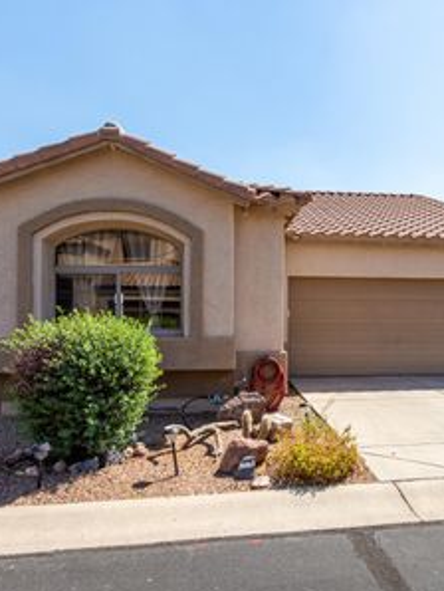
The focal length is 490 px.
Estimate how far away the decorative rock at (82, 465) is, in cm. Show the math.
Edge pixels: (68, 470), (99, 463)
Real size: about 33.8 cm
Size in pixels = sqrt((99 - 68)^2 + (470 - 463)^2) = 32 px
Distance from the camera = focal length * real size / size in pixels = 490 * 33.8 / 32 = 517.6 cm
